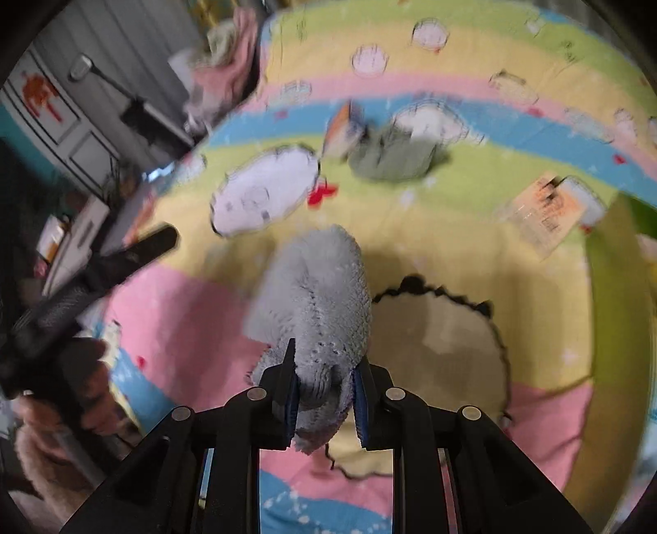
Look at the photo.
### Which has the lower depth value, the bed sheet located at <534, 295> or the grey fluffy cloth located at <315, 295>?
The grey fluffy cloth.

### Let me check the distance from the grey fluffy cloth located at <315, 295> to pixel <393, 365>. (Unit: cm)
~7.8 cm.

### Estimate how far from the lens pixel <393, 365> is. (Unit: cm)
~15.4 cm.

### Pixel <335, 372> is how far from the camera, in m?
~0.098 m.

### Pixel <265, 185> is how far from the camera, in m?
~0.284 m.

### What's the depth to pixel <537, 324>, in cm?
~13.0 cm.

